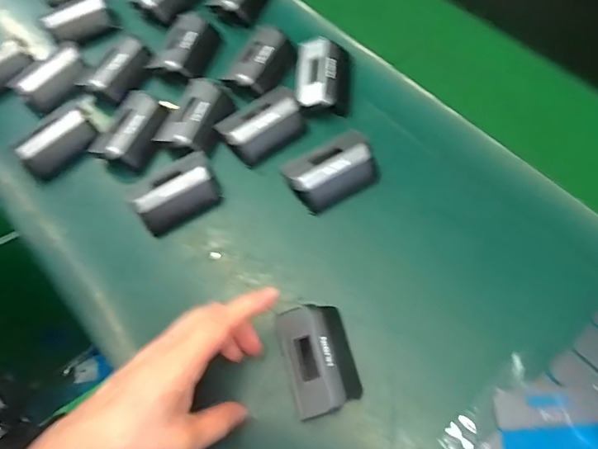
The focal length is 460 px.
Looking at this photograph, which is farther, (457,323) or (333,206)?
(333,206)

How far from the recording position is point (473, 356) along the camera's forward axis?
1.096 ft

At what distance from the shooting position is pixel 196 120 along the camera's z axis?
413mm

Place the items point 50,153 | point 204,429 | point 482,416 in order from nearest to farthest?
point 204,429, point 482,416, point 50,153

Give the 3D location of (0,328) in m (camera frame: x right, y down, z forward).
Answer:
(-0.475, 0.166, 0.736)

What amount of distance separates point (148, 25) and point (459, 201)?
0.38 metres

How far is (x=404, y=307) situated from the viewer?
0.35m

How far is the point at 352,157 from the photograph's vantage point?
38.2cm

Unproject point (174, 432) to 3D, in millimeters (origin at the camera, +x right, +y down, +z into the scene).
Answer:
(-73, 122, 271)

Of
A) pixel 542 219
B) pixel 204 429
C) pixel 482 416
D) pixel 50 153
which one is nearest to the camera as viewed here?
pixel 204 429

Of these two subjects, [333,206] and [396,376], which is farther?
[333,206]

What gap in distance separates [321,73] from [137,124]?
0.17 metres

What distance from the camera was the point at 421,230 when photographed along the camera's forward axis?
0.38 metres

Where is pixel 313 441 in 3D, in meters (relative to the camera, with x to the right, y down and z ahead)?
(0.010, 0.150, 0.319)

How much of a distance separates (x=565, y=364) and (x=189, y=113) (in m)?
0.36

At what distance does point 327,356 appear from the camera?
317 mm

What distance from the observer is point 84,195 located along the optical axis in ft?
1.35

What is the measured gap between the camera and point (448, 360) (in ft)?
1.10

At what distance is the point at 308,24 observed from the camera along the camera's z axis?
0.45 meters

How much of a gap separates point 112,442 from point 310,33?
376mm

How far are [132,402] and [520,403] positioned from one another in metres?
0.26

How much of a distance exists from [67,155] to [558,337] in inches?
17.10

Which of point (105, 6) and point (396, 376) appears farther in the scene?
point (105, 6)
